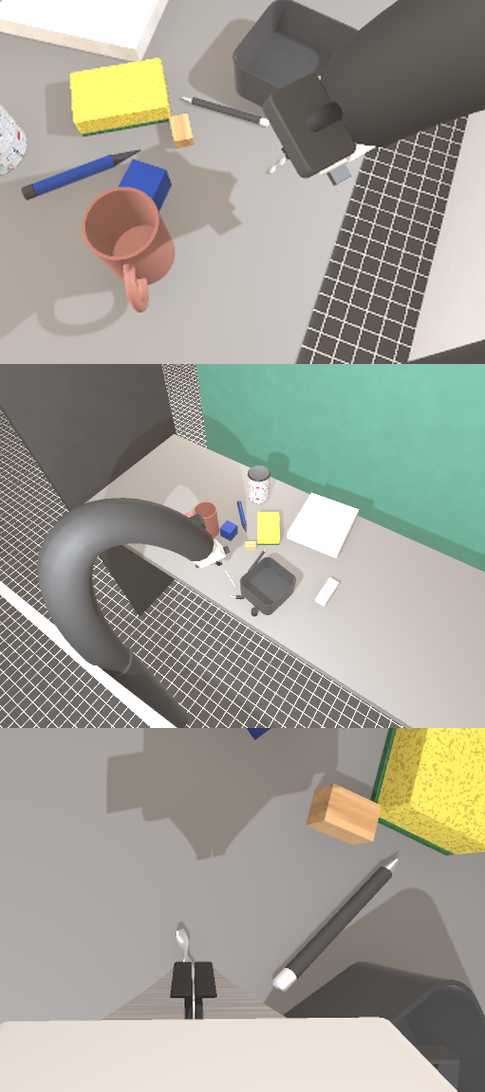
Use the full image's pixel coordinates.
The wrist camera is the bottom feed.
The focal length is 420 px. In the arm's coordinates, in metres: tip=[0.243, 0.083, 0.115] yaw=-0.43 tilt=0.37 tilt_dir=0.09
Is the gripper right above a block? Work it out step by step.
Block: at (343, 815)
Where the gripper would land: (149, 951)
Error right in the picture ≈ 0.103 m
Error up in the picture ≈ 0.069 m
Picture right, in the arm's axes = (cos(yaw), sin(yaw)) = (cos(-0.43), sin(-0.43)) = (0.909, -0.417)
Picture up, in the arm's axes = (-sin(yaw), cos(yaw)) = (0.417, 0.909)
Move = error right * picture right + error up * picture up = 0.103 * (0.909, -0.417) + 0.069 * (0.417, 0.909) = (0.122, 0.020) m
New position = tip + move = (0.243, 0.083) + (0.122, 0.020) = (0.365, 0.103) m
Length of the move = sqrt(0.122^2 + 0.020^2) = 0.124 m
Lined up (within 0.02 m)? 0.124 >= 0.02, so no
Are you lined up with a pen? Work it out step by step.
Pen: at (333, 927)
Where the gripper would land: (149, 951)
Error right in the picture ≈ 0.103 m
Error up in the picture ≈ 0.009 m
Picture right, in the arm's axes = (cos(yaw), sin(yaw)) = (cos(-0.43), sin(-0.43)) = (0.909, -0.417)
Picture up, in the arm's axes = (-sin(yaw), cos(yaw)) = (0.417, 0.909)
Move = error right * picture right + error up * picture up = 0.103 * (0.909, -0.417) + 0.009 * (0.417, 0.909) = (0.097, -0.035) m
New position = tip + move = (0.243, 0.083) + (0.097, -0.035) = (0.340, 0.048) m
Length of the move = sqrt(0.097^2 + (-0.035)^2) = 0.103 m
Lined up (within 0.02 m)? 0.103 >= 0.02, so no
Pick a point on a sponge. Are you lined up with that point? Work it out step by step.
Sponge: at (450, 751)
Where the gripper would land: (149, 951)
Error right in the picture ≈ 0.162 m
Error up in the picture ≈ 0.105 m
Picture right, in the arm's axes = (cos(yaw), sin(yaw)) = (cos(-0.43), sin(-0.43)) = (0.909, -0.417)
Picture up, in the arm's axes = (-sin(yaw), cos(yaw)) = (0.417, 0.909)
Move = error right * picture right + error up * picture up = 0.162 * (0.909, -0.417) + 0.105 * (0.417, 0.909) = (0.191, 0.028) m
New position = tip + move = (0.243, 0.083) + (0.191, 0.028) = (0.434, 0.111) m
Length of the move = sqrt(0.191^2 + 0.028^2) = 0.193 m
Lined up (within 0.02 m)? 0.193 >= 0.02, so no
